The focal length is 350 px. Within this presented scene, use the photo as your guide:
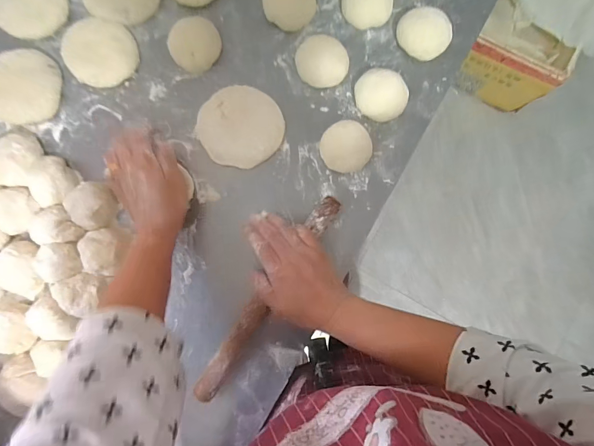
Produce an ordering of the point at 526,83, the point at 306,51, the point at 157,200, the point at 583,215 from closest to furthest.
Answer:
the point at 157,200, the point at 306,51, the point at 526,83, the point at 583,215

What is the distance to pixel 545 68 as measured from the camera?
1.054 m

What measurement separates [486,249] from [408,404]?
4.106 ft

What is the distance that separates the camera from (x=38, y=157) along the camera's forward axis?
1.421 feet

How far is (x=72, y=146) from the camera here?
17.87 inches

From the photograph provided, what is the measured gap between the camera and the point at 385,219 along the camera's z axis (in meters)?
1.289

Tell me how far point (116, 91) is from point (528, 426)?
0.541 meters

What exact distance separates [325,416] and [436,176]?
117.0 centimetres

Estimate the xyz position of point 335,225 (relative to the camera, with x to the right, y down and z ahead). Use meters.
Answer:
(0.052, 0.003, 0.465)

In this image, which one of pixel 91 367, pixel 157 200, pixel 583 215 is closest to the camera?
pixel 91 367

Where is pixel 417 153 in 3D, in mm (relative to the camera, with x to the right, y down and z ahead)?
(433, -248, 1253)

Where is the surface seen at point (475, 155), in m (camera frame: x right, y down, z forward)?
(0.667, -0.254, 1.305)

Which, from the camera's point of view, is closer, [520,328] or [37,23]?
[37,23]

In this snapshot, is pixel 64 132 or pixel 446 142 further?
pixel 446 142

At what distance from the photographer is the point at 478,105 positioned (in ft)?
4.195

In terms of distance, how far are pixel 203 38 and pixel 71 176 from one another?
239 mm

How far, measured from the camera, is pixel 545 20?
1.078 m

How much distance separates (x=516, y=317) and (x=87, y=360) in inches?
55.02

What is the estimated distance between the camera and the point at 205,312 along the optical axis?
0.453m

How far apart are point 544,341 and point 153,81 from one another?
1.436 meters

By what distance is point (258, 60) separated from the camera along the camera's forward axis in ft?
1.544

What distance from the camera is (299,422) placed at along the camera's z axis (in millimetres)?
253

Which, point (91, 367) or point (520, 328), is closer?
point (91, 367)
